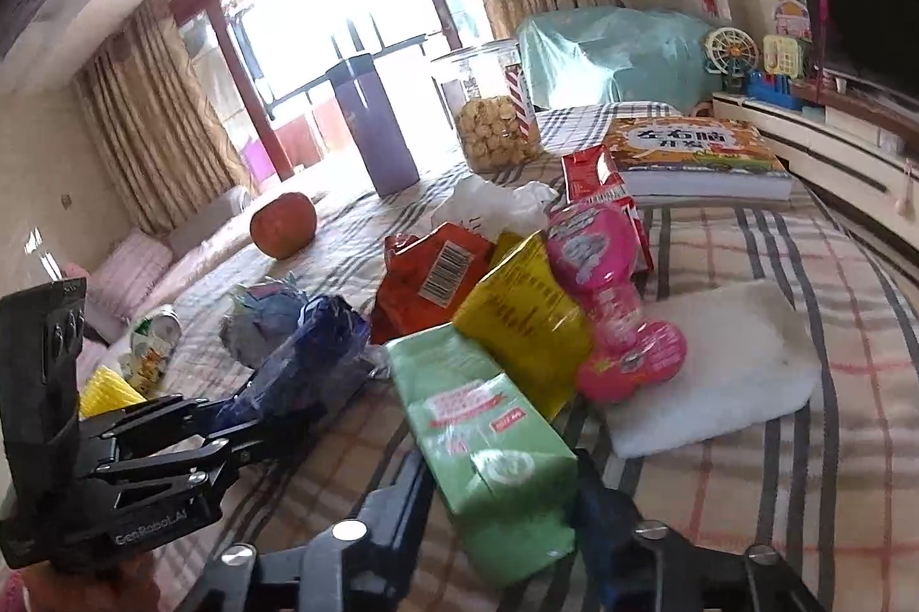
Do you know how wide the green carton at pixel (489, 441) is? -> ~3.1 cm
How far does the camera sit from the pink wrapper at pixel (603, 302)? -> ~12.7 cm
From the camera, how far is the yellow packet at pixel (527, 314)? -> ~13.0 cm
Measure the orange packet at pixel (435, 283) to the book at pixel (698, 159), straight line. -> ~22.8 cm
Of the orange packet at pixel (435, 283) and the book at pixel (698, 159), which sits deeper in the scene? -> The book
